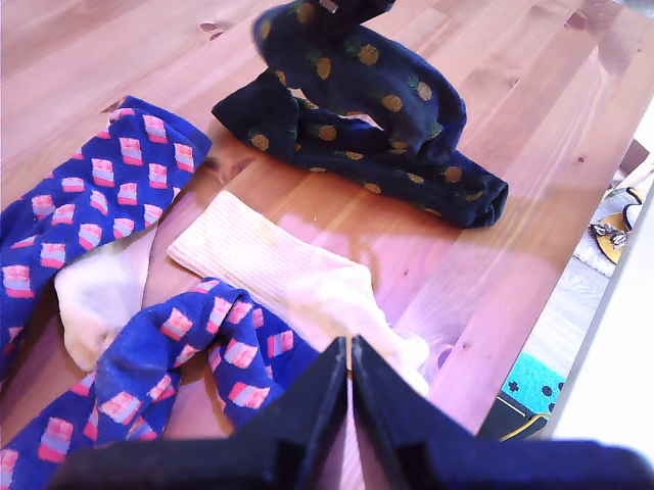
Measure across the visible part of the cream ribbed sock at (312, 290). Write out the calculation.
Actual span ≈ 20.4 cm
Edge pixels: (197, 218), (425, 360)
Span in pixels = √((425 - 197)² + (360 - 218)²) = 269 px
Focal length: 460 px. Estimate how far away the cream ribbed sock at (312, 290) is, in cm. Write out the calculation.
Distance = focal length · actual span / span in pixels = 460 · 20.4 / 269 = 34.9 cm
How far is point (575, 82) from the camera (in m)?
0.52
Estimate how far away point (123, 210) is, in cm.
35.0
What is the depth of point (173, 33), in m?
0.49
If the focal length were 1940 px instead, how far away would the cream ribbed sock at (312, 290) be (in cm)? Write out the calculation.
Distance = focal length · actual span / span in pixels = 1940 · 20.4 / 269 = 147.1 cm
